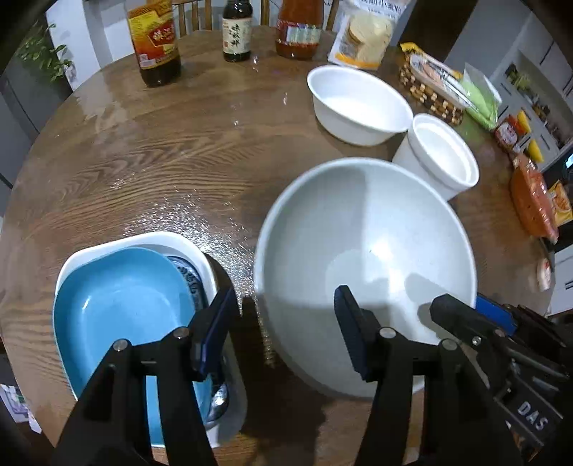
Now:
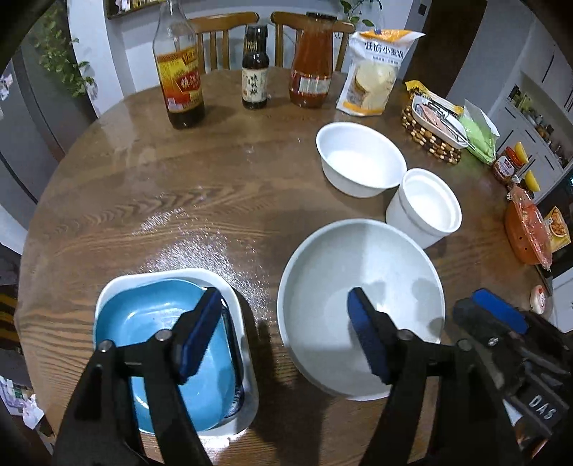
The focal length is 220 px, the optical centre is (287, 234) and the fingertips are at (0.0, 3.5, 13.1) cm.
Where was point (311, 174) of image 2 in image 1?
[302, 122]
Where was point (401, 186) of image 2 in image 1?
[411, 131]
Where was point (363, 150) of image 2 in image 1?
[362, 93]
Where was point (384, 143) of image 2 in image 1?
[384, 88]
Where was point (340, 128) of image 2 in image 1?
[334, 72]
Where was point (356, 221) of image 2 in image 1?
[356, 162]
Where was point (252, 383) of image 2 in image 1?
[236, 377]
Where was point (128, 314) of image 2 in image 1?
[87, 296]
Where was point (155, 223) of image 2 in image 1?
[120, 185]
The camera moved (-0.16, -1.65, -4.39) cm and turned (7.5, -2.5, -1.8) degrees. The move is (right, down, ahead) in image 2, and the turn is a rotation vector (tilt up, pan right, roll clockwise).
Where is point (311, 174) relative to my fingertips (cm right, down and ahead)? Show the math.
In image 1: (302, 122)
Lens distortion: too large to triangulate
Estimated depth ≈ 27.7 cm
Right of the camera ≈ 3.1 cm
Down from the camera ≈ -7.7 cm
From the fingertips = (right, down, depth) − fingertips = (3.1, -7.7, 27.7) − (0.0, 3.5, 13.1) = (3.1, -11.2, 14.6) cm
If I closed now, would that point be between the fingertips? no
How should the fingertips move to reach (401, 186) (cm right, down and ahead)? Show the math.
In image 1: (411, 131)
Lens distortion: too large to triangulate
Estimated depth ≈ 20.3 cm
Right of the camera ≈ 11.8 cm
Down from the camera ≈ -5.0 cm
From the fingertips = (right, down, depth) − fingertips = (11.8, -5.0, 20.3) − (0.0, 3.5, 13.1) = (11.8, -8.5, 7.2) cm
If I closed now, would that point be between the fingertips? no
